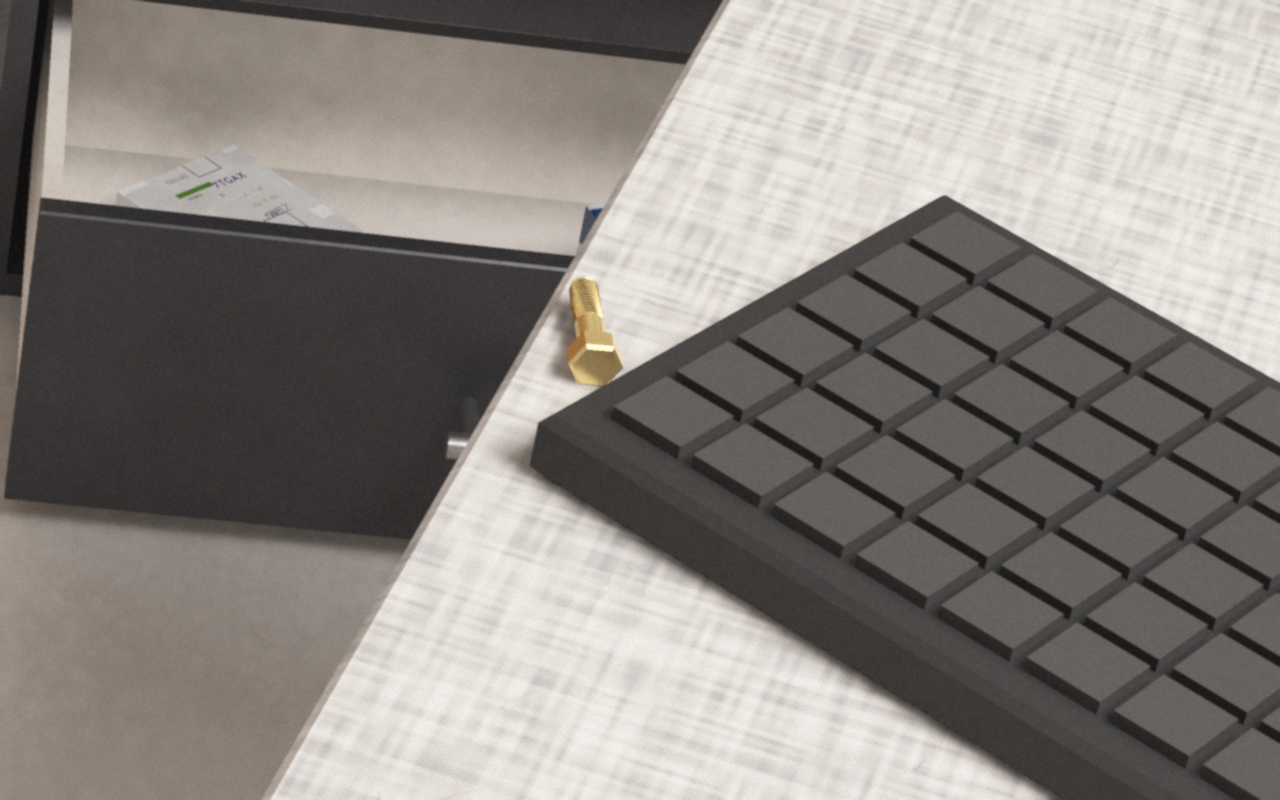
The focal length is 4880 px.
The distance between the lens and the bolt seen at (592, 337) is 0.93 meters.
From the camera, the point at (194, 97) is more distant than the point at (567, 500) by 1.33 meters.
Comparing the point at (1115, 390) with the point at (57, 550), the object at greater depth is the point at (57, 550).
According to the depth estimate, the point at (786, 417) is 0.91 meters from the camera.
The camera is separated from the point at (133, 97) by 2.23 meters.
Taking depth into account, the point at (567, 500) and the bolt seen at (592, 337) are 0.04 meters apart.
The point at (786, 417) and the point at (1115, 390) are 0.07 meters apart.
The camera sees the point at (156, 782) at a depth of 1.90 meters.
